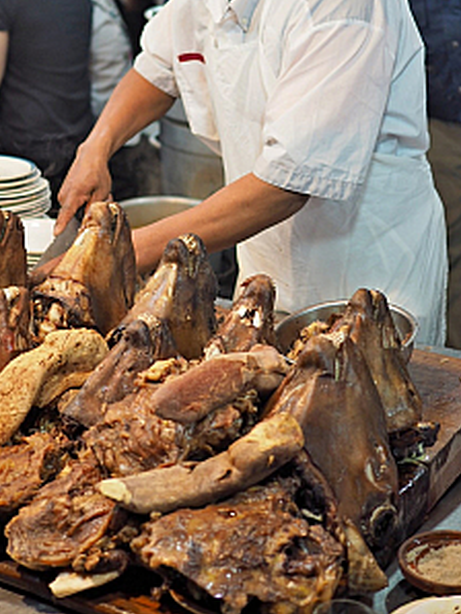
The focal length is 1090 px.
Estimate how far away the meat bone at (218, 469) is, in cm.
153.1
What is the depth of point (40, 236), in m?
3.018
